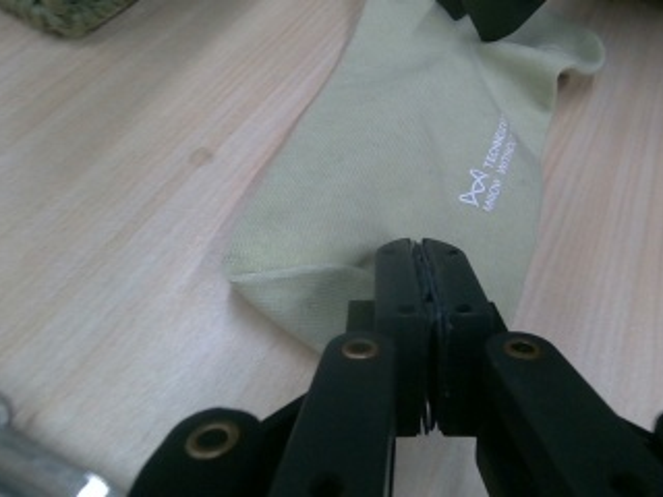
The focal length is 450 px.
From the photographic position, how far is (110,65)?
0.14 metres

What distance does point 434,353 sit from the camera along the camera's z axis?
2.85 inches

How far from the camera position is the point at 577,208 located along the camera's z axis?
0.456 feet

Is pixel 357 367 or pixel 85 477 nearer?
pixel 357 367

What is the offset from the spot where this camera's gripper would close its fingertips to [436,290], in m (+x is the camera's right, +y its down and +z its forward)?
(-0.002, 0.000, -0.033)

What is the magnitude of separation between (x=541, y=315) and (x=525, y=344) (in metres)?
0.06

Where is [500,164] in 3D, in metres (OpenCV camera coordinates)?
(0.055, -0.027, 0.141)

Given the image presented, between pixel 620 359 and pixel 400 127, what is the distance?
91 millimetres

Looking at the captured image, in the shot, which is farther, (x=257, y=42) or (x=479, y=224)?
(x=257, y=42)

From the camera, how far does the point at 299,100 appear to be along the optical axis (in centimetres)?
14.0

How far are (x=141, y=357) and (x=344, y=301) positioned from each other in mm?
45

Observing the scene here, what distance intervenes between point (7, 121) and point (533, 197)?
14.8 centimetres

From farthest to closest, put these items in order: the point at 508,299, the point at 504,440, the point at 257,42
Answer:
the point at 257,42 > the point at 508,299 > the point at 504,440

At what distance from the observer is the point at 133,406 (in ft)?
0.31

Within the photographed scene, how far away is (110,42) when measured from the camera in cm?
13.9

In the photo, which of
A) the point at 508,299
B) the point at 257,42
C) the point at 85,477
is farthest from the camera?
the point at 257,42

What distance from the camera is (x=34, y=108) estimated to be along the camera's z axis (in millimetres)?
124

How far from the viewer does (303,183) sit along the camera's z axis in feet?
0.40

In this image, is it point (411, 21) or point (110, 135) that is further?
point (411, 21)

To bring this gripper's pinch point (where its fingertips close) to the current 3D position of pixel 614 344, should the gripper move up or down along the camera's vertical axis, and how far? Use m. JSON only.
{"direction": "down", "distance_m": 0.019}

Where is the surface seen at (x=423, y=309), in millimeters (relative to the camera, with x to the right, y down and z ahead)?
(15, 10, 73)

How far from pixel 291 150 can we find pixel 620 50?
0.522 feet

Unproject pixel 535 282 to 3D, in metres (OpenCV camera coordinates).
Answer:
(0.058, 0.010, 0.124)

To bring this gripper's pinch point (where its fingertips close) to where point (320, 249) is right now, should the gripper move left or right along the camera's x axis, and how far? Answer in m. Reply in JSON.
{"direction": "left", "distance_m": 0.023}

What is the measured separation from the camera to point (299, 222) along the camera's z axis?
0.362 ft

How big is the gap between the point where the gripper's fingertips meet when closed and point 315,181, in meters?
0.04

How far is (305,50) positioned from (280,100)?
0.081ft
